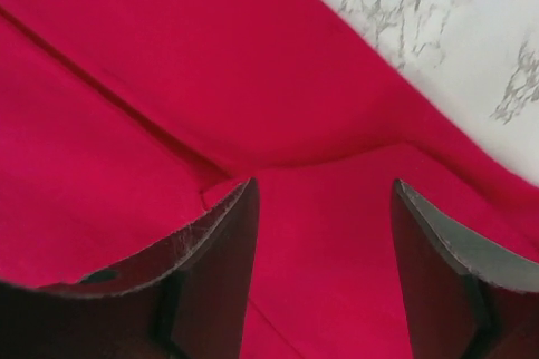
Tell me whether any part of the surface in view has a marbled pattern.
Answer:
Yes, it does.
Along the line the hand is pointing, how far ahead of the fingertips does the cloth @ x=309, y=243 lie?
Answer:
1.2 inches
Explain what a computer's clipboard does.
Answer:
It temporarily holds copied or cut data so that it can be pasted elsewhere.
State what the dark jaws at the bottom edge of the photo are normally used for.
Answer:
They are normally used for gripping and picking up objects.
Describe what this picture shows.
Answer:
Two dark gripper fingers are held over a folded red cloth lying on a white marbled surface.
